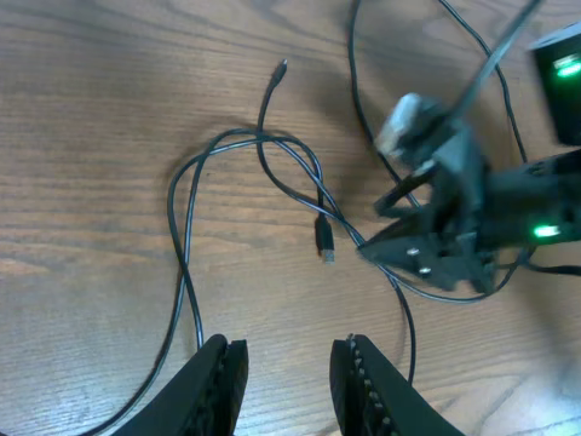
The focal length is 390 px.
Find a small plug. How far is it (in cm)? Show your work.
Location: (323, 229)
Edge pixels: (321, 214), (328, 263)
Apparent size = sqrt((328 - 321)^2 + (263 - 214)^2) = 49 px
Actual size ≈ 4.8 cm
Depth = focal length * actual size / apparent size = 390 * 4.8 / 49 = 38.2 cm
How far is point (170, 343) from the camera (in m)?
0.318
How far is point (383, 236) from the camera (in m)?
0.303
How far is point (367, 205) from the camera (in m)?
0.411
